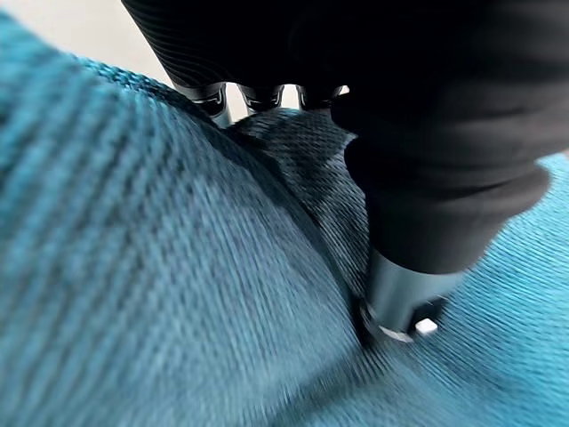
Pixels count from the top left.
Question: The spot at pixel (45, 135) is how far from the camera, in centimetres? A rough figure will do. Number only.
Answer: 5

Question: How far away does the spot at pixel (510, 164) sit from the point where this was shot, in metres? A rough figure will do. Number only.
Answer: 0.05

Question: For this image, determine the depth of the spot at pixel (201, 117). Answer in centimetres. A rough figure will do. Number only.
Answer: 7

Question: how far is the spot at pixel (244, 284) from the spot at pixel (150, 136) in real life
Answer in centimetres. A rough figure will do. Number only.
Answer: 4

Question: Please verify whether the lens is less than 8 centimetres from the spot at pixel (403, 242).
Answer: Yes.

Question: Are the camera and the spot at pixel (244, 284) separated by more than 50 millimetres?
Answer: Yes.

